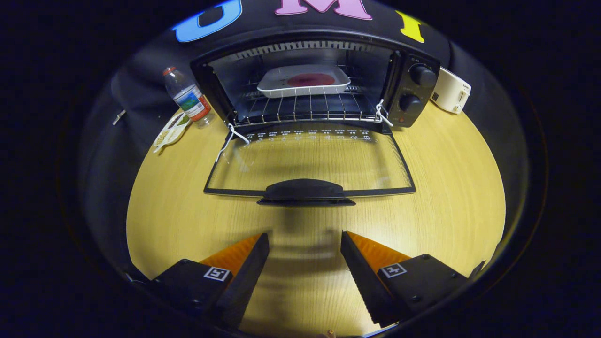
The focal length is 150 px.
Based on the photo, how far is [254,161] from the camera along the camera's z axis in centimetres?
23.3

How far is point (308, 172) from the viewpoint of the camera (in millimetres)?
215

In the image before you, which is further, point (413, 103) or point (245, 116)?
point (245, 116)

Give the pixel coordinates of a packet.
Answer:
(171,131)

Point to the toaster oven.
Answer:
(319, 80)

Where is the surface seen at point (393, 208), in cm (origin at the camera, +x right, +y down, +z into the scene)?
(12.1, 5.1, 18.0)

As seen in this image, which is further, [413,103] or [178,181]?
[178,181]

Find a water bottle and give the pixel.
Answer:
(188,97)

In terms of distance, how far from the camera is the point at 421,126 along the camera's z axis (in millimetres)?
245

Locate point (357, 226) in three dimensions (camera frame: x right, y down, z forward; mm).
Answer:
(66, 75, 176)

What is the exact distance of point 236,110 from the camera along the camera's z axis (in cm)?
21.3

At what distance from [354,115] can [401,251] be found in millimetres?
231

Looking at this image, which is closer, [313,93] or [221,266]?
[221,266]

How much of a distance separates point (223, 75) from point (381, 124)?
257 mm

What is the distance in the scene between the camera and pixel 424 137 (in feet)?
0.757

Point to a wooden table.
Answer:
(446,196)

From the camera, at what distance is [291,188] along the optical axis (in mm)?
168

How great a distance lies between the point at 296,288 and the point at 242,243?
10.7 centimetres

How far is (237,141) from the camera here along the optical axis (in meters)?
0.254

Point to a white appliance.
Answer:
[450, 90]

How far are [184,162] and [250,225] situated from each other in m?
0.224

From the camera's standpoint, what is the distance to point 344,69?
0.261 m
